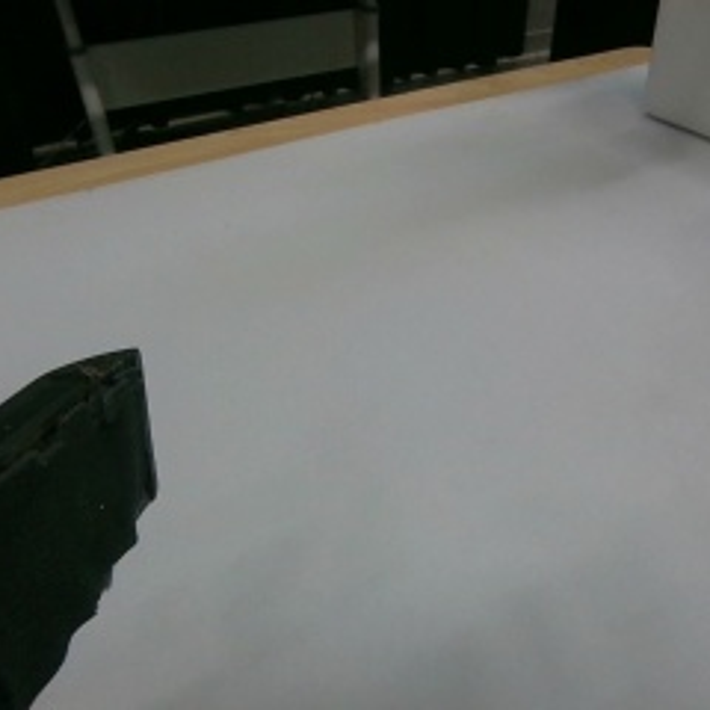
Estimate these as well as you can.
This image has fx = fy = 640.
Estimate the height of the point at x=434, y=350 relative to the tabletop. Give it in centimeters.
0.0 centimetres.
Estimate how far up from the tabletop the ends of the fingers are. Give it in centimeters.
8.9 centimetres.
